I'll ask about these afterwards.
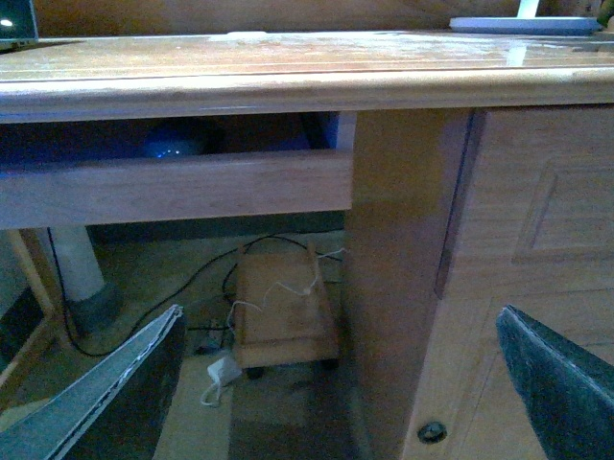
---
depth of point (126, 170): 11 inches
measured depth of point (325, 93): 11 inches
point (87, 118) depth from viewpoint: 10 inches
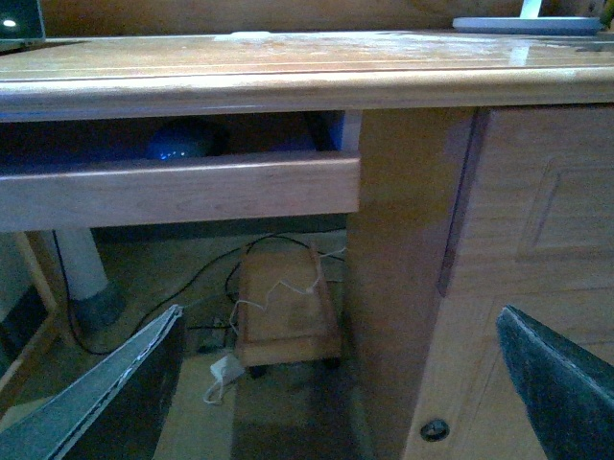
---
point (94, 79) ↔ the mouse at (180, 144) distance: 3 inches
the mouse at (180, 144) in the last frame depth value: 12 inches
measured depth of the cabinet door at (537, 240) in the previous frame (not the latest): 15 inches
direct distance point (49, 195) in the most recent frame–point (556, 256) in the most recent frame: 18 inches
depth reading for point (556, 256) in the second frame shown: 15 inches
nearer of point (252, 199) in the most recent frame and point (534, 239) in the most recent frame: Point (252, 199) in the most recent frame
